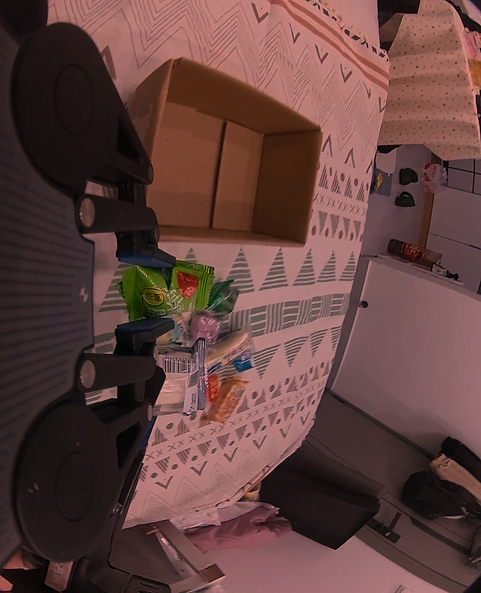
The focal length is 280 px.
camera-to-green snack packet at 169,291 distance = 14.3 cm.
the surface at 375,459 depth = 111.8 cm.
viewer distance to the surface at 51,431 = 4.3 cm.
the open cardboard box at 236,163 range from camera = 32.0 cm.
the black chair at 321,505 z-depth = 62.9 cm.
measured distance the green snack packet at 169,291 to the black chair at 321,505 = 86.3 cm.
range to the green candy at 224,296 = 35.5 cm.
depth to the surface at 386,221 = 158.9 cm.
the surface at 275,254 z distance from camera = 43.1 cm.
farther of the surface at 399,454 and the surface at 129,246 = The surface at 399,454.
